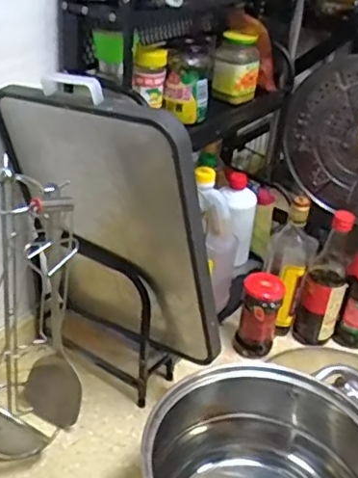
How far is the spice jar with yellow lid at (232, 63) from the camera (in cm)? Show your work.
Endpoints: (240, 32), (232, 104)
True size: about 12.3 cm
Apparent size = sqrt((240 - 232)^2 + (104 - 32)^2) = 72 px
Focal length: about 600 px
Distance from the camera = focal length * true size / apparent size = 600 * 12.3 / 72 = 102.5 cm
